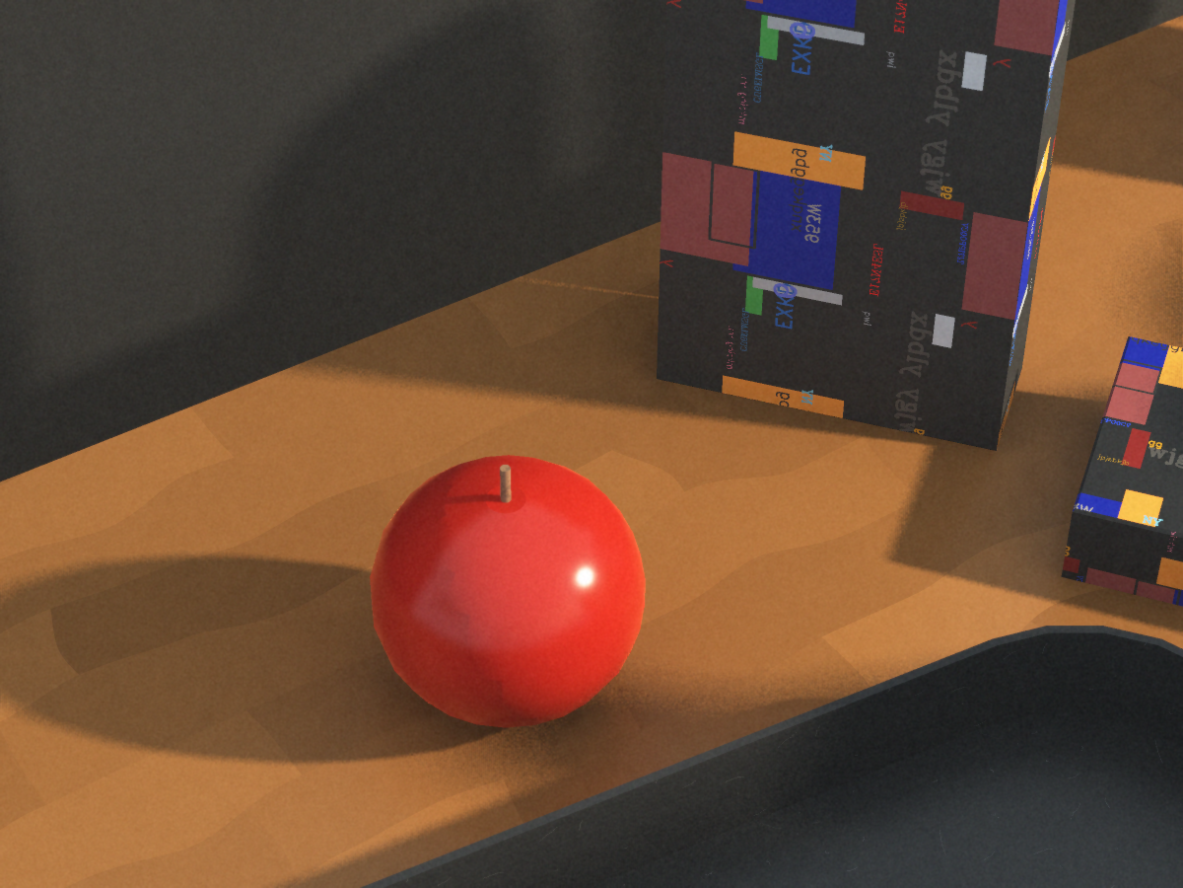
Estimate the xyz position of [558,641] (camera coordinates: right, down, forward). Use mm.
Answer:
(-8, 47, 663)

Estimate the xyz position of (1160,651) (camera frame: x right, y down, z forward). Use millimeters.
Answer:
(138, 50, 679)

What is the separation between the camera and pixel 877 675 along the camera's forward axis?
71.5cm

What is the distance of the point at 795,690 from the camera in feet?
2.332

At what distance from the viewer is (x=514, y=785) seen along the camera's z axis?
687 mm

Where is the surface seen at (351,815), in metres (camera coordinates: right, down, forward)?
(-0.058, 0.090, 0.680)

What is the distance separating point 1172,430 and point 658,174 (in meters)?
0.377

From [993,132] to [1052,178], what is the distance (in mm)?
167

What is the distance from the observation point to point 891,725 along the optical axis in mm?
678

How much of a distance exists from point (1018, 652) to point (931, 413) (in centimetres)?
10.9

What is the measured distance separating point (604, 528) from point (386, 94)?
348 millimetres

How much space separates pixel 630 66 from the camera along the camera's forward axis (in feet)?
3.419

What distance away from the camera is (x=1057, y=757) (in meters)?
0.691

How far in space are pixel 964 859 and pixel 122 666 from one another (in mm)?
218

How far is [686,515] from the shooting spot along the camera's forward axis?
0.757 m

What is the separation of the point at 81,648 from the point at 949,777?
0.223 m

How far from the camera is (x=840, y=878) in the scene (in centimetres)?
66.3

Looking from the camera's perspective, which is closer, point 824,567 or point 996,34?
point 996,34

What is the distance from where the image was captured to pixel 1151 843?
67.1 cm

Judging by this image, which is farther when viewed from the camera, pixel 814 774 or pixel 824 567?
pixel 824 567
